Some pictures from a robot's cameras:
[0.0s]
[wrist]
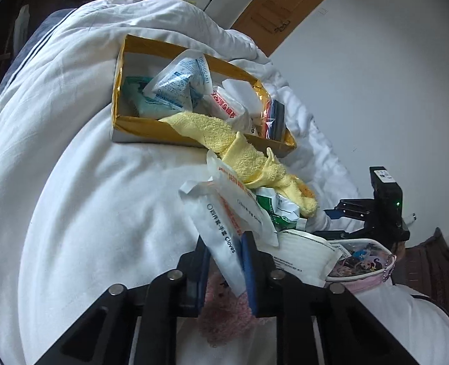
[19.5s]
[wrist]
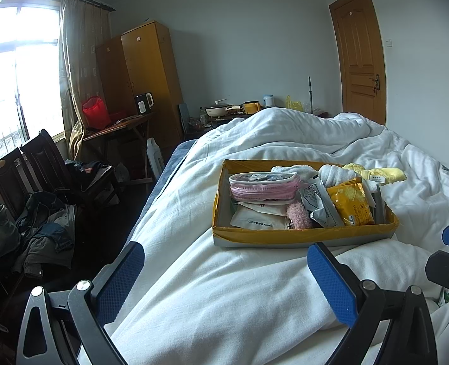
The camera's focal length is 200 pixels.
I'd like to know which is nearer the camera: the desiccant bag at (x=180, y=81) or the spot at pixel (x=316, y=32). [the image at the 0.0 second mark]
the desiccant bag at (x=180, y=81)
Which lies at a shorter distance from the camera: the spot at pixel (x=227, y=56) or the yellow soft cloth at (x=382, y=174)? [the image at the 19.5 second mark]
the yellow soft cloth at (x=382, y=174)
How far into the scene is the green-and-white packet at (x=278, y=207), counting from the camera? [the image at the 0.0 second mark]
~20.3 cm
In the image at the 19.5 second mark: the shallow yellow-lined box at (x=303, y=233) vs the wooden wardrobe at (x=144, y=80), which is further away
the wooden wardrobe
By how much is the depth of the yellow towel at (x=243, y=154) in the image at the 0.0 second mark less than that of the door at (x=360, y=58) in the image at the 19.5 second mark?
138.2 cm
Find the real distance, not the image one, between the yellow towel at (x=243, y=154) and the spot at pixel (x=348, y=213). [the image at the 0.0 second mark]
~24.5 cm
